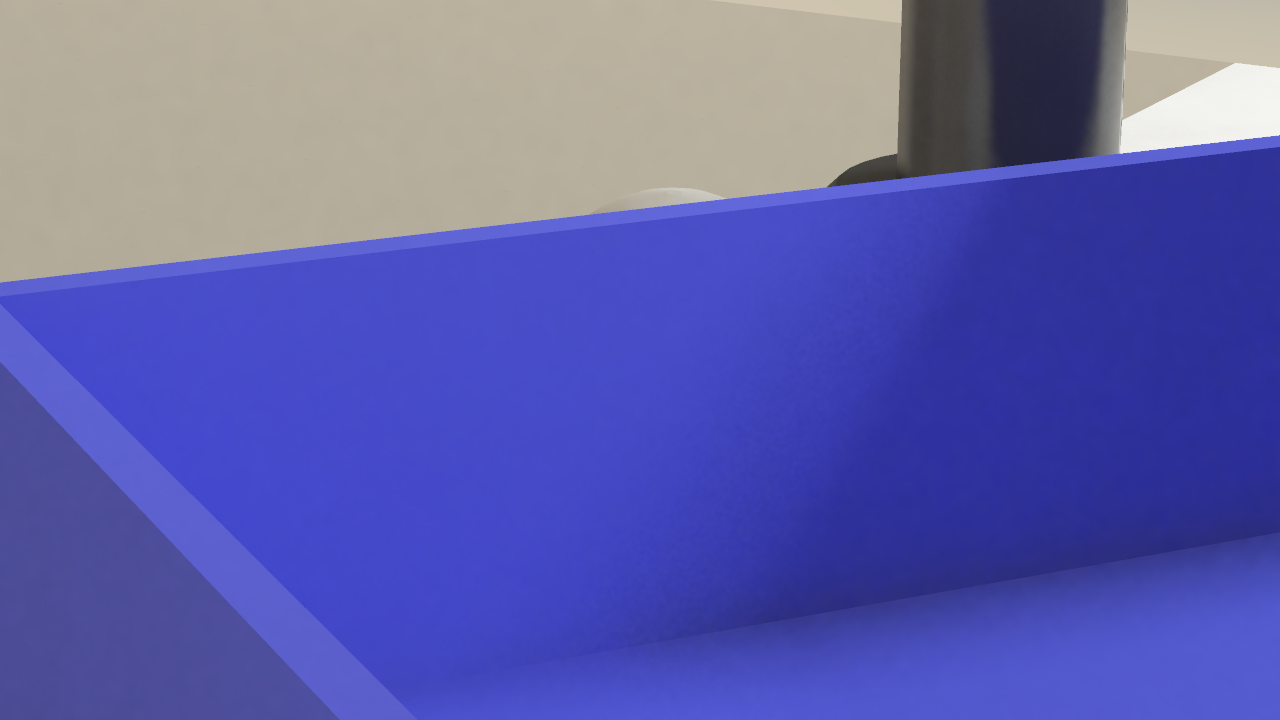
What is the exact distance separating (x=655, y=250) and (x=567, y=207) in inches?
151.16

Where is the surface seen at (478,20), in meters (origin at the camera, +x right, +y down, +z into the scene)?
(-0.275, -0.578, 5.531)

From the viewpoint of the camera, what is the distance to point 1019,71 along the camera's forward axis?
26.10 inches

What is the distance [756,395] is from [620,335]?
28mm

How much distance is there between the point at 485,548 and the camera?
515 millimetres

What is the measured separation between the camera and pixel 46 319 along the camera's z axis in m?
0.473

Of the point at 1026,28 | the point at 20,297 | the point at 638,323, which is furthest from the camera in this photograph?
the point at 1026,28

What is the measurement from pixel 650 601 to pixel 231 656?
0.180 metres

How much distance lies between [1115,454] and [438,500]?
0.127 m

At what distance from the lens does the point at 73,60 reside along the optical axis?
17.075ft

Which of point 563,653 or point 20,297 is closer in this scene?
point 20,297

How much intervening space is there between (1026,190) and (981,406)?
1.48 inches

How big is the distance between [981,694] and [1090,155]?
189 millimetres

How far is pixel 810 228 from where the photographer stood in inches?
20.68

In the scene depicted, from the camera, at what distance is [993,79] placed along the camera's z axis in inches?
26.15

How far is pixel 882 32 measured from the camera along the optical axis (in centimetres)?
545.9

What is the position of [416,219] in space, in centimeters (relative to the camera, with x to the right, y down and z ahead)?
(-29.5, -18.5, 428.3)

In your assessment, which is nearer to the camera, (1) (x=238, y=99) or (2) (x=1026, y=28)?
(2) (x=1026, y=28)

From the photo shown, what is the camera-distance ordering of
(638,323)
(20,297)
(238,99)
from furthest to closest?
(238,99) → (638,323) → (20,297)

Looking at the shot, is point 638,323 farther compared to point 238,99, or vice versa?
point 238,99

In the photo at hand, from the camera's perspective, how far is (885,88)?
5051mm

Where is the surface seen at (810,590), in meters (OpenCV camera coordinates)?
(0.029, 0.039, 0.545)

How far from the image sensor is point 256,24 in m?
5.486
